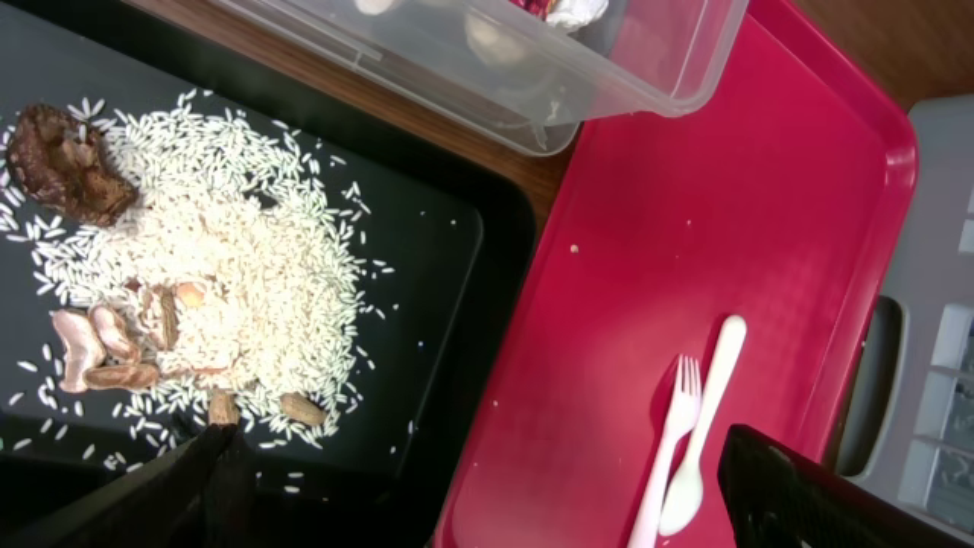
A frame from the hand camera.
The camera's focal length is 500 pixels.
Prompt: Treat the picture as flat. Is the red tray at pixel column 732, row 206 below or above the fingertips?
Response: above

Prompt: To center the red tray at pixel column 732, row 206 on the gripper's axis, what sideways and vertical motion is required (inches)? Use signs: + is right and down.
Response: [6.5, 1.3]

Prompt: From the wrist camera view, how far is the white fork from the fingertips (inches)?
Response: 10.7

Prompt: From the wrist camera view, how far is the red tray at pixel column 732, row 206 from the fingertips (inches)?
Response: 11.9

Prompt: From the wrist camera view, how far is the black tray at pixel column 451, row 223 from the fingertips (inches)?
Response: 6.7

